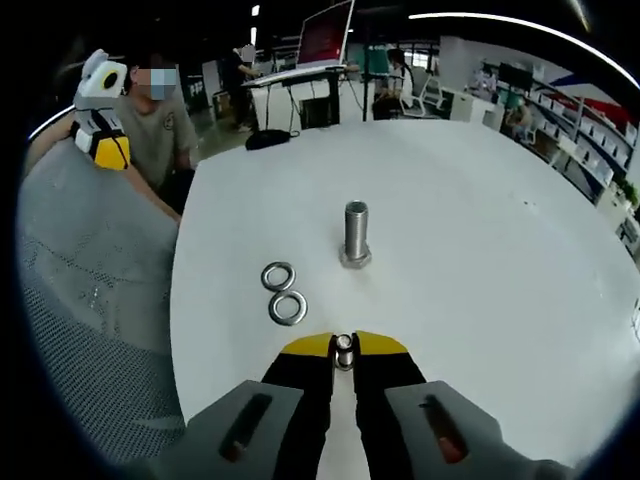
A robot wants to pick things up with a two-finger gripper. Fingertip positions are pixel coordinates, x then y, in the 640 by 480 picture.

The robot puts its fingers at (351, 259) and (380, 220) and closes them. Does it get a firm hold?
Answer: Yes

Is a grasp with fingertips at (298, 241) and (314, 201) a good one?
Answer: No

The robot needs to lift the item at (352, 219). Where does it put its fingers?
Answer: [[334, 230], [376, 239]]

